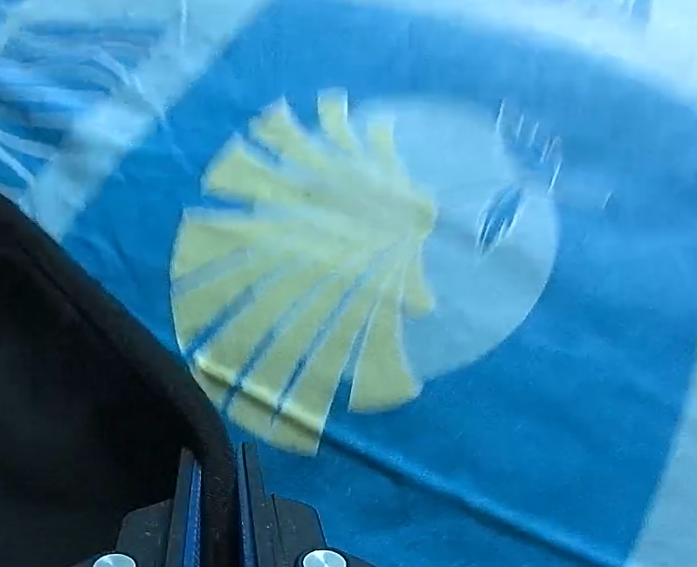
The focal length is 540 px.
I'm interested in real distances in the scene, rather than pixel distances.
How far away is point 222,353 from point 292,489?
0.05 meters

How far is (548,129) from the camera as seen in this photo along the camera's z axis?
7.33 inches

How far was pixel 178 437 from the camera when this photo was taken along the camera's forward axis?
13.4cm

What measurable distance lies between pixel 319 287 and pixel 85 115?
0.15 metres

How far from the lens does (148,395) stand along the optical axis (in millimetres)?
142

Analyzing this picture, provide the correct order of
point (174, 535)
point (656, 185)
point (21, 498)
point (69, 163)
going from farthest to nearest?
point (69, 163) → point (656, 185) → point (21, 498) → point (174, 535)

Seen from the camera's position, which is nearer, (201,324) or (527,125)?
(201,324)

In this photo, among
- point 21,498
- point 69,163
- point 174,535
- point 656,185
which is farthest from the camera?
point 69,163

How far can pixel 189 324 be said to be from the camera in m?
0.17

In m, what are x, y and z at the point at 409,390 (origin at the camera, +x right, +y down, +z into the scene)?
(0.018, 0.030, 0.148)

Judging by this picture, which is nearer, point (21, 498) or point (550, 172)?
point (21, 498)

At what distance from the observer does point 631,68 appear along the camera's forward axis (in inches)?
7.84

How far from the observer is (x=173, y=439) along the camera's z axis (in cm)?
13.6

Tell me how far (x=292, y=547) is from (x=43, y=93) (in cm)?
26.2

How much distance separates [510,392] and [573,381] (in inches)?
0.78

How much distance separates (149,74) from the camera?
229 mm

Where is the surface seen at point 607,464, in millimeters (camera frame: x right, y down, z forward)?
(75, 47, 132)

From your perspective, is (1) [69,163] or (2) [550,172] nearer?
(2) [550,172]

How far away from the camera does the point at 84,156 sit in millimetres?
209

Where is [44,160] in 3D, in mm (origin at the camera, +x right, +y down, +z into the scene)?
(-135, -60, 213)

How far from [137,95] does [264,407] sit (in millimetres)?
160

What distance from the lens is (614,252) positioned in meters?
0.16

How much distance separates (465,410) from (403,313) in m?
0.03
